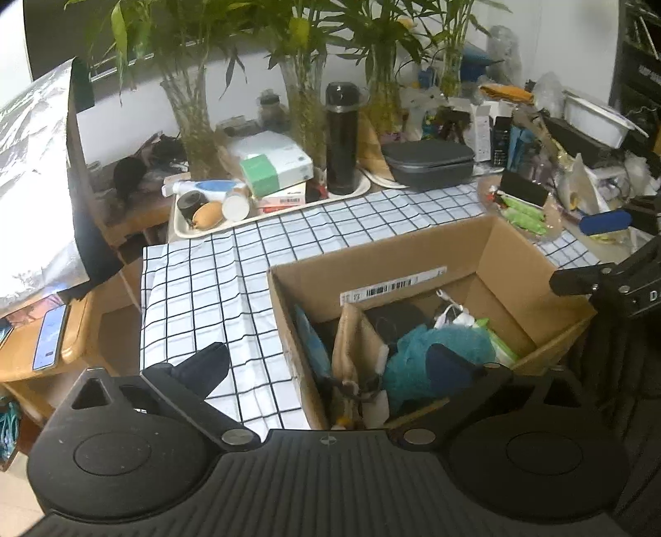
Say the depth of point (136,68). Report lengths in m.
Roughly 0.370 m from the viewpoint.

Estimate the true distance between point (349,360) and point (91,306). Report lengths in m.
The distance is about 0.560 m.

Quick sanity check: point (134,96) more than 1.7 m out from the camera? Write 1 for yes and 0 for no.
0

